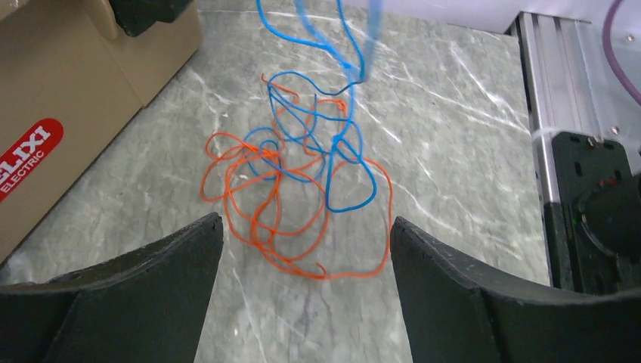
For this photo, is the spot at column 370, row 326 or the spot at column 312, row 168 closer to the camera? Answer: It looks like the spot at column 370, row 326 is nearer.
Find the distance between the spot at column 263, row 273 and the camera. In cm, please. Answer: I'd estimate 26.3 cm.
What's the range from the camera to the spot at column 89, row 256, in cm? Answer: Maybe 25.9 cm.
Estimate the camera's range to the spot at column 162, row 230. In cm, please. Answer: 27.2 cm.
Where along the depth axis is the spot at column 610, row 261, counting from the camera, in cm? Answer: 27.6 cm.
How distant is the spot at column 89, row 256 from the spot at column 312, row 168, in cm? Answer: Close to 19.8 cm.
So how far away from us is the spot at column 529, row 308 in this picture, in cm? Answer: The spot at column 529, row 308 sits about 5.0 cm away.
